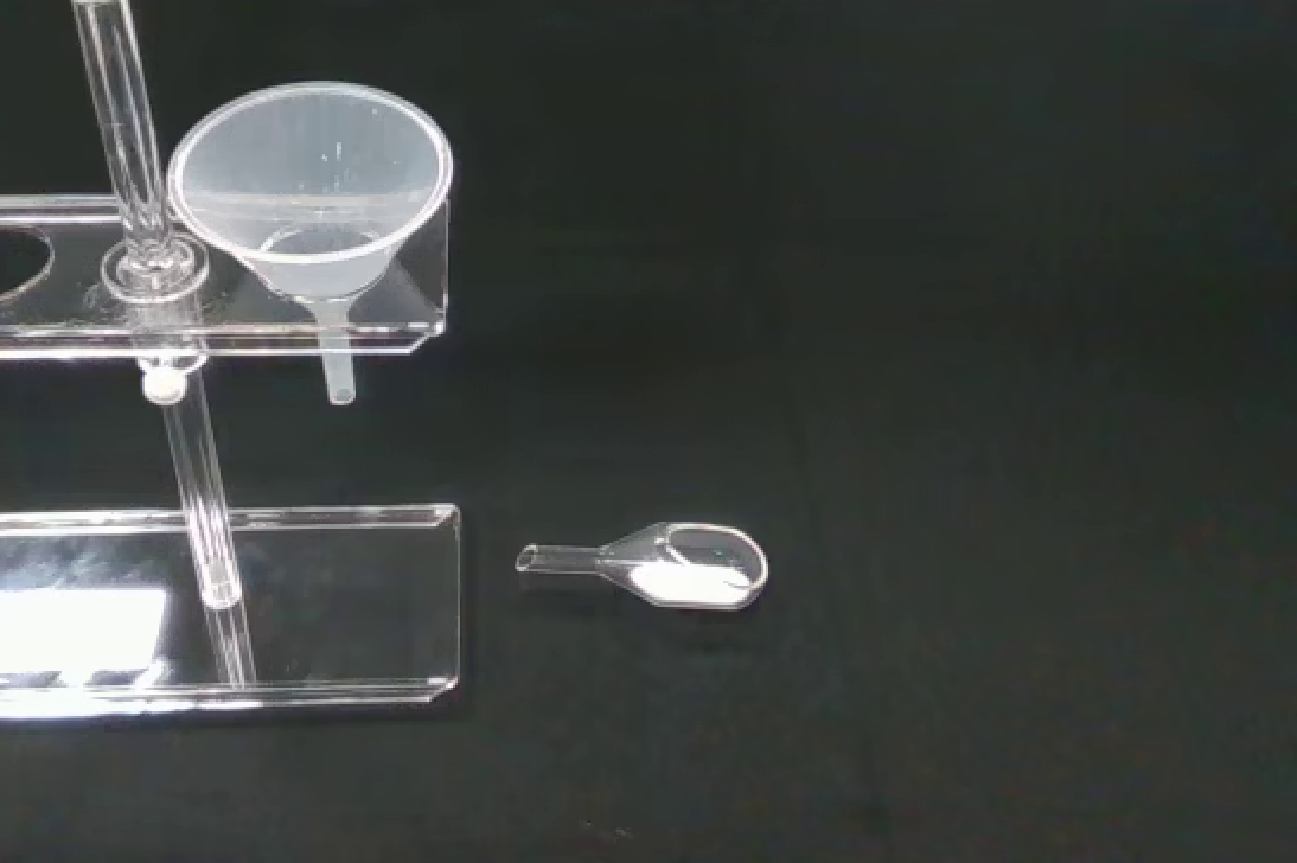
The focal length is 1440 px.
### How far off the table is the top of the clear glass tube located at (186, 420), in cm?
Its top is 12.8 centimetres up.

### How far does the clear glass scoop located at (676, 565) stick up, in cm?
Its top is 2.3 centimetres up.

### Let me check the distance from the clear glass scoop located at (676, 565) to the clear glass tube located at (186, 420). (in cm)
Around 21.6 centimetres.

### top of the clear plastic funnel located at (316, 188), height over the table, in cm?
Its top is 22.5 centimetres up.

